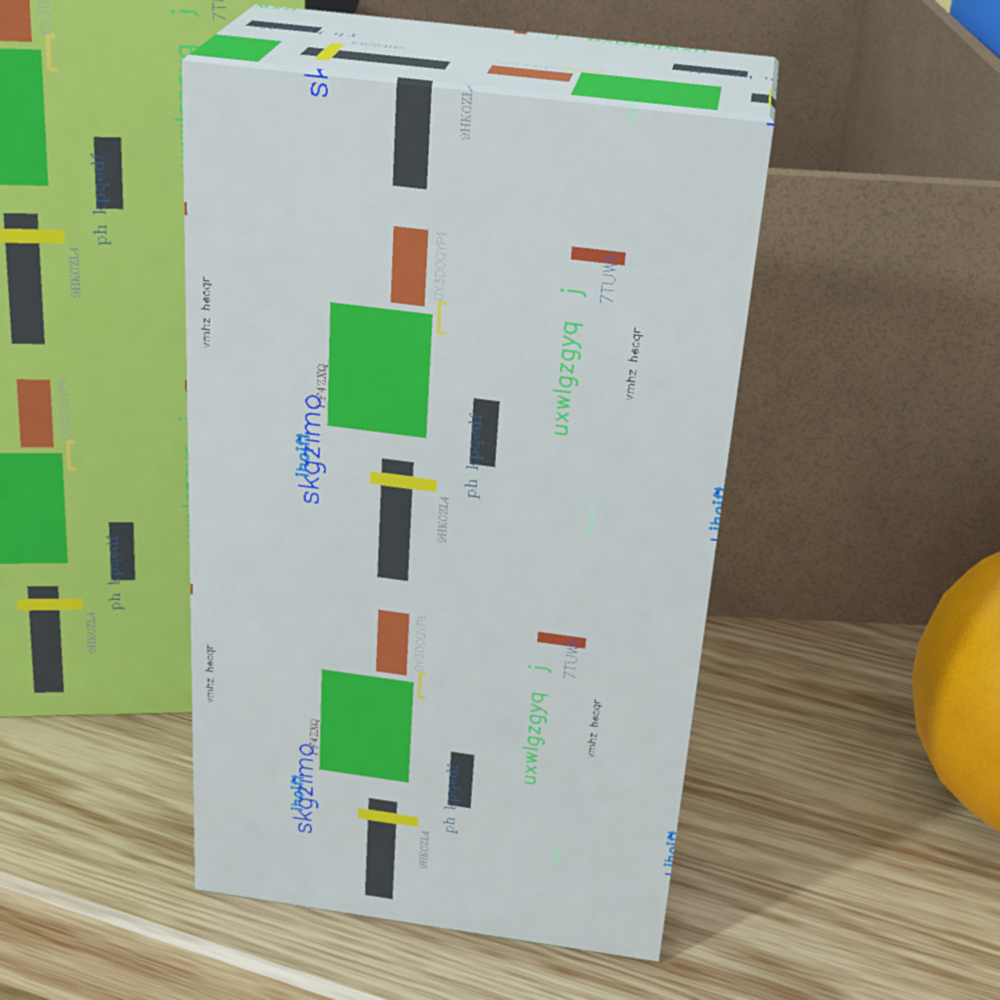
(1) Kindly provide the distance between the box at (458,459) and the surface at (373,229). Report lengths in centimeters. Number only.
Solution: 4
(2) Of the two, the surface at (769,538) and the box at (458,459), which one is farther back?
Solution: surface at (769,538)
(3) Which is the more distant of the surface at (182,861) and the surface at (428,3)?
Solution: surface at (428,3)
